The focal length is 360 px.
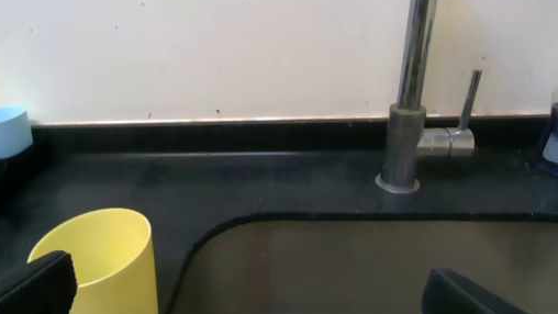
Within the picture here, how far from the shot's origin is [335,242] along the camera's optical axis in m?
0.40

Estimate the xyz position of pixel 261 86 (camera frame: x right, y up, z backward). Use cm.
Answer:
(-2.5, 10.0, -50.6)

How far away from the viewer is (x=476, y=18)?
493 mm

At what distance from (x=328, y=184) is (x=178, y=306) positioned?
22.7cm

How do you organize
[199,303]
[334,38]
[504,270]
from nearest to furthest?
[199,303]
[504,270]
[334,38]

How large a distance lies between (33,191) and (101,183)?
8.6 cm

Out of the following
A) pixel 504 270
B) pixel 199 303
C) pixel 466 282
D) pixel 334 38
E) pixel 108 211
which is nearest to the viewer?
pixel 466 282

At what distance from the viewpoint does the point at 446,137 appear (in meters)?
0.43

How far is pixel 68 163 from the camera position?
19.62 inches

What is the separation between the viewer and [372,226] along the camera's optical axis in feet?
1.29

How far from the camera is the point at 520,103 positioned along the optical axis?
542mm

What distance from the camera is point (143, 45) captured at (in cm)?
48.0

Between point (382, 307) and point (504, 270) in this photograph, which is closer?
point (382, 307)

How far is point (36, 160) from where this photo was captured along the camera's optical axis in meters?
0.47

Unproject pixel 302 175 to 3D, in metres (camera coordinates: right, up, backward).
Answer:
(0.029, -0.023, -0.460)

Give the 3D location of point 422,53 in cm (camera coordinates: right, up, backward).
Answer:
(14.9, 10.9, -38.9)

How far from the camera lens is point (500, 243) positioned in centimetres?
40.2

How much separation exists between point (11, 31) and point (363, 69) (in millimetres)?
491

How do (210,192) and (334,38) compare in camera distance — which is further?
(334,38)

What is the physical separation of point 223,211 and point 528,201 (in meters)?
0.34

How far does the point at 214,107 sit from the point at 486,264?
0.38m

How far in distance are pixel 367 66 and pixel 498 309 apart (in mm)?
458
